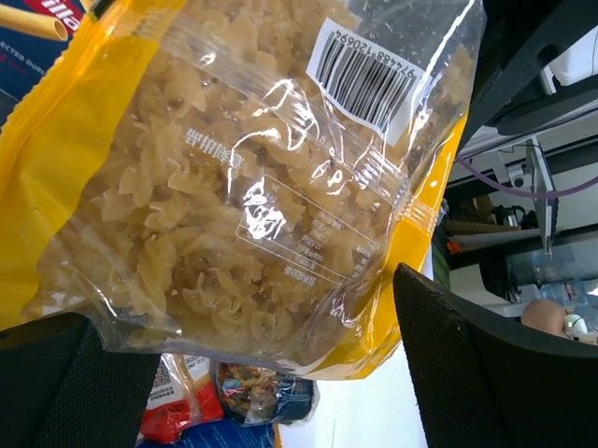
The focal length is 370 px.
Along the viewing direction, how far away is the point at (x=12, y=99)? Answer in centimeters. About 25.5 cm.
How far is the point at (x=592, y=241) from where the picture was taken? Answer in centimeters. About 426.5 cm.
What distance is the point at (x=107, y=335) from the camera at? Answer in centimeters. About 9.1 cm.
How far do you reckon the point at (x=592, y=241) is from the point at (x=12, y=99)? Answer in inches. About 213.8 in.
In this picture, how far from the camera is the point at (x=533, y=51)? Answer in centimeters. About 13.7 cm.
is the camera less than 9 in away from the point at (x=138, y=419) Yes.
